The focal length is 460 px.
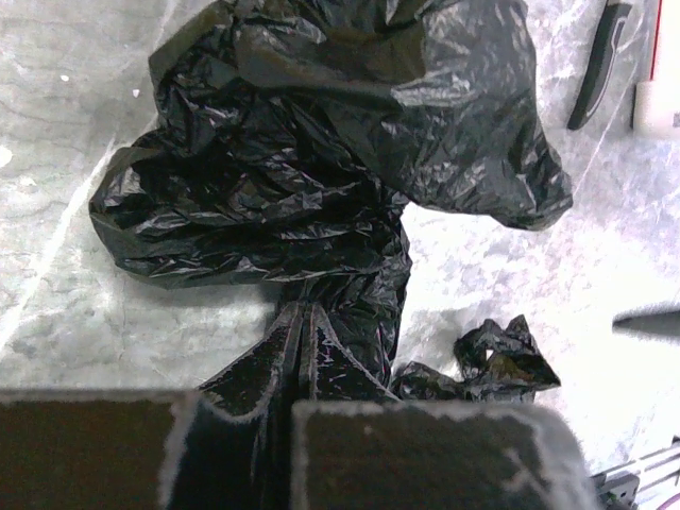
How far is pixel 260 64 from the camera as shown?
107 mm

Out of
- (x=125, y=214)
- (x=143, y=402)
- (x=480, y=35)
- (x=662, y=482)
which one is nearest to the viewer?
(x=143, y=402)

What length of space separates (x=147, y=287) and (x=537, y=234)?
0.274m

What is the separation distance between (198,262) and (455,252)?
181mm

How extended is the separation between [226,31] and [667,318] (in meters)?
0.182

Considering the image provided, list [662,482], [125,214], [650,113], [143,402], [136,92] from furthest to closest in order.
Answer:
[662,482], [650,113], [136,92], [125,214], [143,402]

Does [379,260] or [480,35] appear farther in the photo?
[379,260]

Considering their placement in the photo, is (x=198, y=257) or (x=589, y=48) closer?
(x=198, y=257)

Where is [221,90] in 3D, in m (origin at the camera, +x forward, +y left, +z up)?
(0.126, 0.033, 0.045)

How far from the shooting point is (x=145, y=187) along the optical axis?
13.4 cm

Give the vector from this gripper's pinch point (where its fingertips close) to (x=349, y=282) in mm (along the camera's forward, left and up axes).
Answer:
(49, -15, 7)

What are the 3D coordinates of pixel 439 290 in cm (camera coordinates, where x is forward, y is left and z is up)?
(28.8, -6.2, -2.2)

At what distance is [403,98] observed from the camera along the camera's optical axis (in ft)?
0.342

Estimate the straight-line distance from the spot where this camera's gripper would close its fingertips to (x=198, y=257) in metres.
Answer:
0.041

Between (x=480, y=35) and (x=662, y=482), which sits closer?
(x=480, y=35)

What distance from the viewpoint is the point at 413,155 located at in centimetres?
11.4

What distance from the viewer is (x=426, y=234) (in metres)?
0.271

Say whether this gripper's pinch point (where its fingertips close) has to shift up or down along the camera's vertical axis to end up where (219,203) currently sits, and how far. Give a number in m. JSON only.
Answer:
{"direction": "up", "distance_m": 0.035}

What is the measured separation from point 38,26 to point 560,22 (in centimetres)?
30.5

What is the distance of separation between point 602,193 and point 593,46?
119mm

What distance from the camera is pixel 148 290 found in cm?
18.2

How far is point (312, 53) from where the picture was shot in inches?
4.20

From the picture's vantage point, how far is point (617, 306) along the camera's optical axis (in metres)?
0.450

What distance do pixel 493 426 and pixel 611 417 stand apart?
56.4 centimetres

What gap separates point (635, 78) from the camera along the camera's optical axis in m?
0.381

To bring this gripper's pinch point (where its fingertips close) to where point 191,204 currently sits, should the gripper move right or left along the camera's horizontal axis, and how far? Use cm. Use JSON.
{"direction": "left", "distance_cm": 3.5}

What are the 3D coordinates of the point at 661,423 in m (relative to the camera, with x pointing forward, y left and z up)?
(0.604, -0.418, -0.219)
